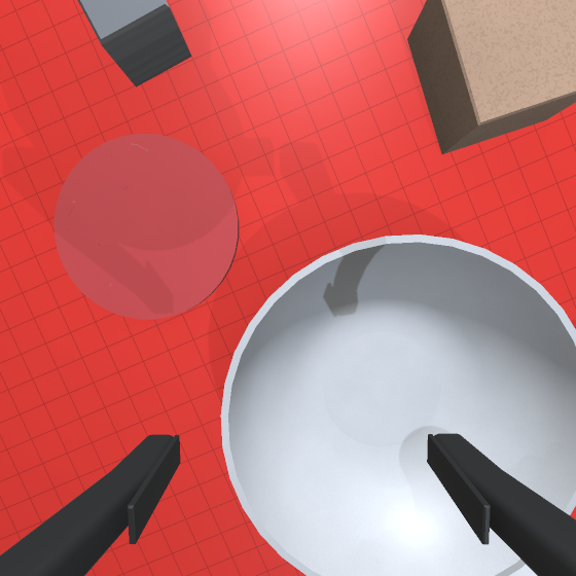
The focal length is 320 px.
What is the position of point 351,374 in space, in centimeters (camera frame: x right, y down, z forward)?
(3.3, 4.5, 16.8)

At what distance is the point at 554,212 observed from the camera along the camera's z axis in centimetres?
16.7

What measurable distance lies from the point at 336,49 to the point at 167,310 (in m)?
0.159

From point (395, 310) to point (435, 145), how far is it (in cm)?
8.7

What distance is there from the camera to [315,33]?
165 millimetres

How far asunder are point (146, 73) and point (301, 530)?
0.745 ft

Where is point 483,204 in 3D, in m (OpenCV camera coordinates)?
(0.101, -0.043, 0.167)

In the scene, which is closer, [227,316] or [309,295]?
[309,295]

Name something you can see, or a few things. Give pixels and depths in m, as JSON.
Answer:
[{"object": "cube", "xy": [138, 35], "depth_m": 0.139}, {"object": "bowl", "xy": [376, 396], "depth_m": 0.168}, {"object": "box", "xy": [494, 65], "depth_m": 0.132}, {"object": "coaster", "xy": [146, 226], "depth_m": 0.165}]

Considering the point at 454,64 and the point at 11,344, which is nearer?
the point at 454,64

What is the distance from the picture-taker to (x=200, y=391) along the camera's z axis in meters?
0.173

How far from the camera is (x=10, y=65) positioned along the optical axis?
0.547ft

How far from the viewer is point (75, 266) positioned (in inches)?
6.56

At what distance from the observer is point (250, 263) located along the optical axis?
170mm

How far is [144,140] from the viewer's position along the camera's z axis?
0.537 feet

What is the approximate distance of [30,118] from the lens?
168 mm

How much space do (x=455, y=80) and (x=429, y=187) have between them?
4.7 centimetres
